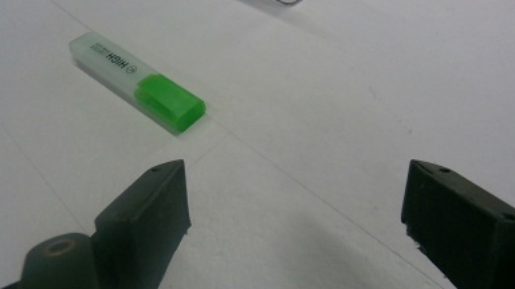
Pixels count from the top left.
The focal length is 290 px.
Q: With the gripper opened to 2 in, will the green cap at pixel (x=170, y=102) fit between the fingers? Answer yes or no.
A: yes
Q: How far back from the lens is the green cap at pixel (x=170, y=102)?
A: ~7 in
